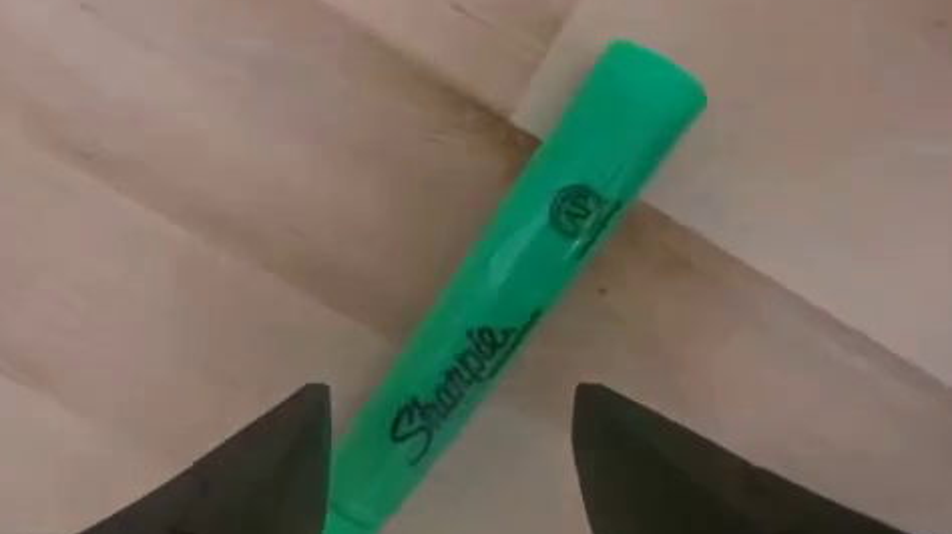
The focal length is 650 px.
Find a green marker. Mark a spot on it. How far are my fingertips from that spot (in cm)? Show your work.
Where the fingertips would meet: pixel (458, 411), depth ≈ 10.9 cm
Green marker: pixel (639, 99), depth ≈ 10.2 cm
Forward = object depth − fingertip depth = 10.2 − 10.9 = -0.7 cm
Right of the fingertips ≈ 2.8 cm
Down from the fingertips ≈ -5.0 cm
Total distance = √(forward² + right² + down²) = √((-0.7)² + 2.8² + (-5.0)²) = 5.8 cm
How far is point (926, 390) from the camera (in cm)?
13.0
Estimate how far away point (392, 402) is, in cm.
11.9
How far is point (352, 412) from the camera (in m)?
0.136
